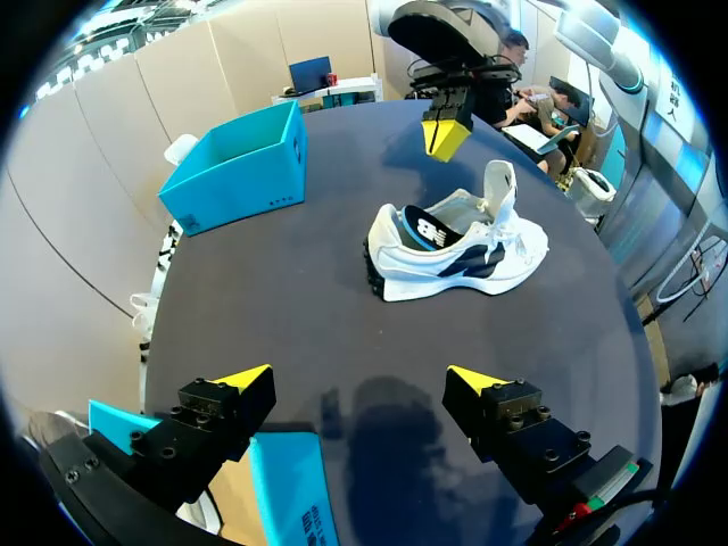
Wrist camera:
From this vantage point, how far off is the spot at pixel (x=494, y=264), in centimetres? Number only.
27.9
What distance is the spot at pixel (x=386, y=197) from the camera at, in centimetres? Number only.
44.4
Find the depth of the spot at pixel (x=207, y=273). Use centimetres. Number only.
38.9
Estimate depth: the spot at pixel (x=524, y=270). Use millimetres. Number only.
285
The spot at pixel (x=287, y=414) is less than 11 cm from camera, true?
no
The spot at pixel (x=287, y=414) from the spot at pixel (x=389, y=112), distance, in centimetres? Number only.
94.5
